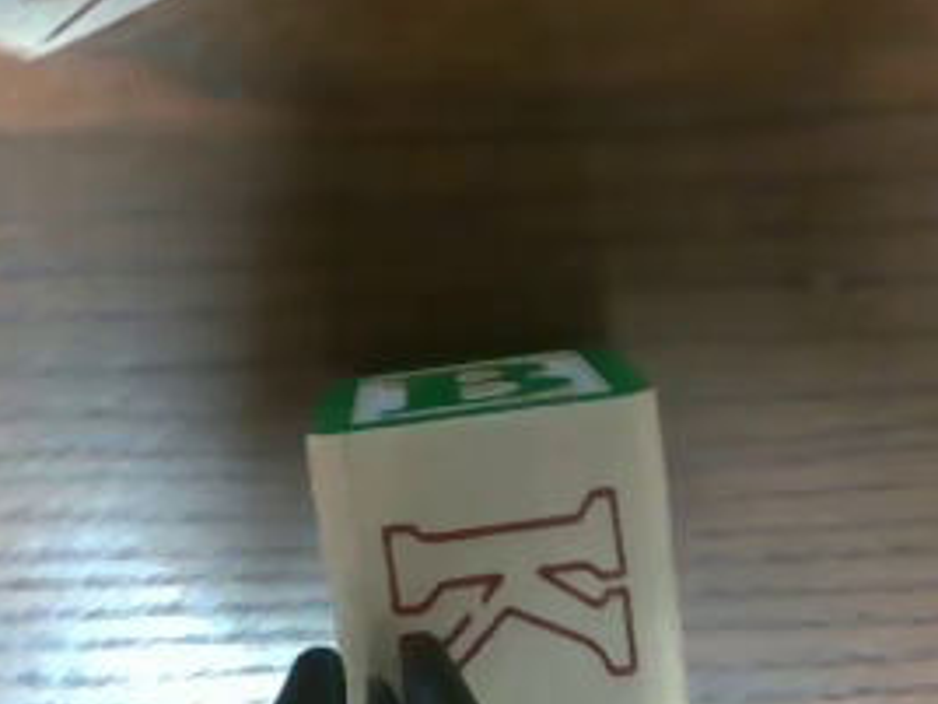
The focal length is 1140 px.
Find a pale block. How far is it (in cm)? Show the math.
Location: (488, 460)
Edges: (329, 576), (670, 538)
Apparent size = √((670 - 329)² + (576 - 538)²) = 343 px
Actual size ≈ 3.2 cm
Distance from the camera = focal length · actual size / apparent size = 1140 · 3.2 / 343 = 10.6 cm
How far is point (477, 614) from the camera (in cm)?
10.5
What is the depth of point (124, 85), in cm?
12.4
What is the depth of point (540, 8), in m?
0.120
